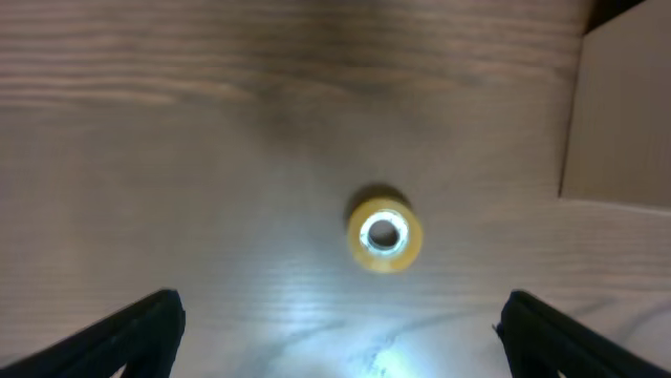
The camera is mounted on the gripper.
the tape roll aperture needed (centimetres)	5.6
